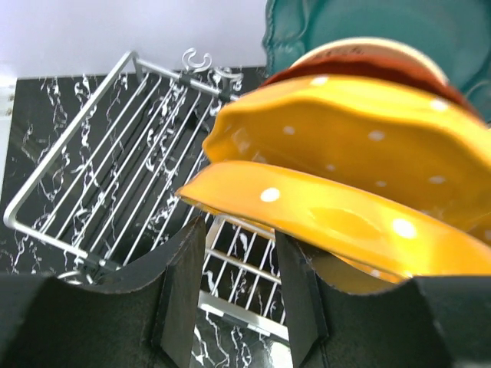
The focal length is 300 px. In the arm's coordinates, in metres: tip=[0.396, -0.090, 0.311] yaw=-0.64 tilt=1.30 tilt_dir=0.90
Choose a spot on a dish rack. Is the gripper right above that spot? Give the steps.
Dish rack: at (116, 210)
Going straight down, the gripper lands at: (242, 225)
Gap right in the picture ≈ -0.156 m
Gap up in the picture ≈ 0.104 m
Picture right, in the arm's axes = (cos(yaw), sin(yaw)) = (cos(-0.64), sin(-0.64)) = (0.802, -0.597)
Picture up, in the arm's axes = (-sin(yaw), cos(yaw)) = (0.597, 0.802)
Move = gap right · picture right + gap up · picture up = -0.156 · (0.802, -0.597) + 0.104 · (0.597, 0.802) = (-0.063, 0.177) m
Goal = tip + move = (0.396, -0.090) + (-0.063, 0.177) = (0.333, 0.087) m
Distance to move = √((-0.063)² + 0.177²) = 0.188 m
Lined up (within 0.02 m)? 0.188 ≥ 0.02, so no
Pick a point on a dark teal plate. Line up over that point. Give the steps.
Dark teal plate: at (450, 30)
Going straight down, the gripper lands at: (242, 225)
Gap right in the picture ≈ 0.141 m
Gap up in the picture ≈ 0.142 m
Picture right, in the arm's axes = (cos(yaw), sin(yaw)) = (cos(-0.64), sin(-0.64)) = (0.802, -0.597)
Picture up, in the arm's axes = (-sin(yaw), cos(yaw)) = (0.597, 0.802)
Move = gap right · picture right + gap up · picture up = 0.141 · (0.802, -0.597) + 0.142 · (0.597, 0.802) = (0.198, 0.030) m
Goal = tip + move = (0.396, -0.090) + (0.198, 0.030) = (0.594, -0.060) m
Distance to move = √(0.198² + 0.030²) = 0.200 m
Lined up before the move (within 0.02 m)? 0.200 ≥ 0.02, so no
